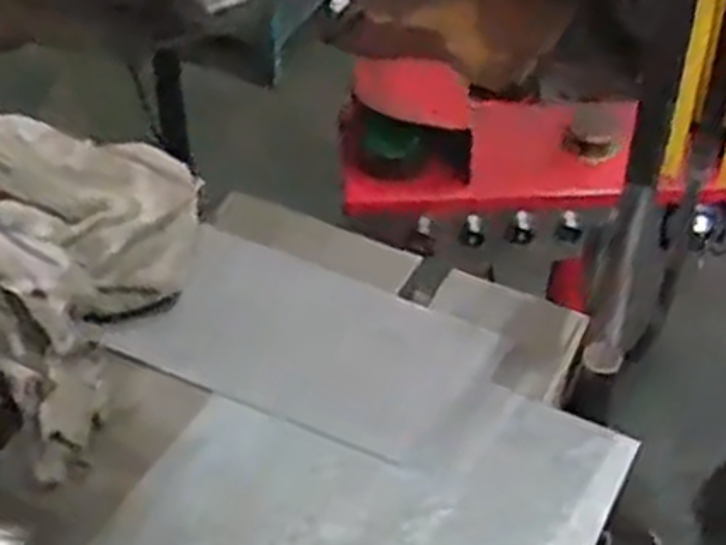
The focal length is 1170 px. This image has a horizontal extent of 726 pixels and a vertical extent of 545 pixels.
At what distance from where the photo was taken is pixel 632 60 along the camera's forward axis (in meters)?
2.864

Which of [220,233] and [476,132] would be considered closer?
[220,233]

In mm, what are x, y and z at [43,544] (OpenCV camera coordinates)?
(-176, 151, 680)

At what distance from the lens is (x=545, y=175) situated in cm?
128.0

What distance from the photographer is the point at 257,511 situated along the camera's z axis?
69.6 centimetres

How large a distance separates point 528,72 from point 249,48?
66.2 centimetres

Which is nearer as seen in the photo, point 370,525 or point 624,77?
point 370,525

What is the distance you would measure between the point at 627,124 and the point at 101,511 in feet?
2.673

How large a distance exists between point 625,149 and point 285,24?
1.647 metres

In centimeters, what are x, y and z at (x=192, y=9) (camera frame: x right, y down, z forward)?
(-38.1, -59.4, 270.3)

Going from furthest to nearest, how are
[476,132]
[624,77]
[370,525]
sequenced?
[624,77] > [476,132] > [370,525]

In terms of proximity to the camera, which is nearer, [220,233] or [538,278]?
[220,233]

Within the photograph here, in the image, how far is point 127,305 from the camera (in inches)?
30.99

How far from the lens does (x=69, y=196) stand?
84.1 centimetres

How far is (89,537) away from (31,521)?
3.4 centimetres

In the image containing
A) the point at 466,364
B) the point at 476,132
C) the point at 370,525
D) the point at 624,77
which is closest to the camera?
the point at 370,525

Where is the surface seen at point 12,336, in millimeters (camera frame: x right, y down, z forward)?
(-221, 41, 780)

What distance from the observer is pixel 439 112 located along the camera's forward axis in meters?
1.210

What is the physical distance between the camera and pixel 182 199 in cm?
84.4

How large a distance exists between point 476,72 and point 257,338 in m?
2.135

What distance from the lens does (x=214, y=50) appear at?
2723mm

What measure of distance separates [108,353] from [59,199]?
130 millimetres

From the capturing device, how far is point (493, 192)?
1280 mm
